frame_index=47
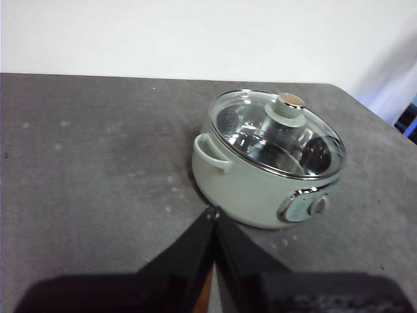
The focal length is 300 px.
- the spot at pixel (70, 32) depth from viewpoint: 0.65 meters
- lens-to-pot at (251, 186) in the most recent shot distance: 0.42 meters
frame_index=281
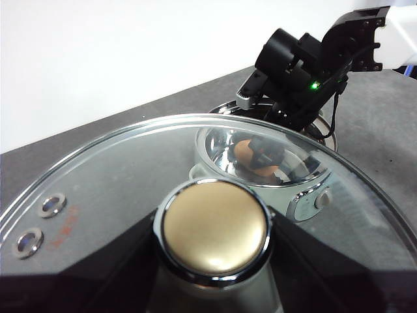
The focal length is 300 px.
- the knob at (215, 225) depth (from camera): 0.10 meters
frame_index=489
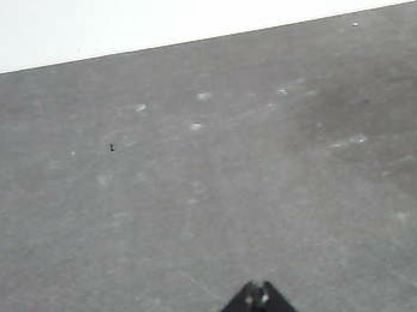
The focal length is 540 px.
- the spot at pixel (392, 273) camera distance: 0.29 meters
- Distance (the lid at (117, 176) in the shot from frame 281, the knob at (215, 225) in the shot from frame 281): 0.11 meters
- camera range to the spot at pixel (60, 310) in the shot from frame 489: 0.31 meters
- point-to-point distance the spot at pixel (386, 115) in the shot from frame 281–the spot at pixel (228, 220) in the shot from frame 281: 0.80 meters
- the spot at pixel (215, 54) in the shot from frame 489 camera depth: 0.67 meters
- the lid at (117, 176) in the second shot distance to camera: 0.19 meters
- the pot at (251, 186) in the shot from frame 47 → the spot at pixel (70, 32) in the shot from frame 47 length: 0.54 meters
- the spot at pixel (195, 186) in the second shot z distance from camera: 0.11 meters
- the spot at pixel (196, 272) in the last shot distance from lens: 0.32 meters
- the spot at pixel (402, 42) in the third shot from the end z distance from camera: 1.17 meters
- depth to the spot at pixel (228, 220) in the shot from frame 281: 0.10 meters
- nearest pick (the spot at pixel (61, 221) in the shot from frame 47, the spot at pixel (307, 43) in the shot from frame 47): the spot at pixel (61, 221) in the shot from frame 47
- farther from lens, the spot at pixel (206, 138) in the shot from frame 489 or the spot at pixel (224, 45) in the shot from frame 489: the spot at pixel (224, 45) in the shot from frame 489
